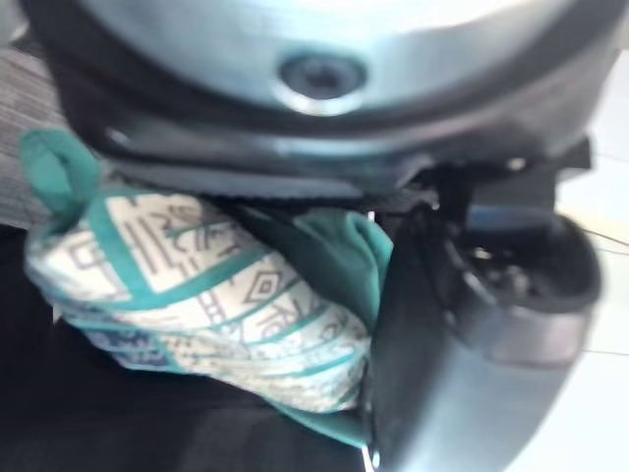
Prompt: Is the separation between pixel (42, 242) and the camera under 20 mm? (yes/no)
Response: No.

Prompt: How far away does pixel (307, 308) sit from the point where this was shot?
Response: 77 mm from the camera.

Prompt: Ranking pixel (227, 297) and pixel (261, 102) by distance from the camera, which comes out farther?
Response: That's pixel (227, 297).

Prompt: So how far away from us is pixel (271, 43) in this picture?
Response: That's 40 mm.

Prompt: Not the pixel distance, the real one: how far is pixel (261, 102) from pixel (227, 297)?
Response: I get 42 mm.

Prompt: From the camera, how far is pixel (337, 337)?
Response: That's 82 mm.

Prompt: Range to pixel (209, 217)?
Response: Close to 69 mm.

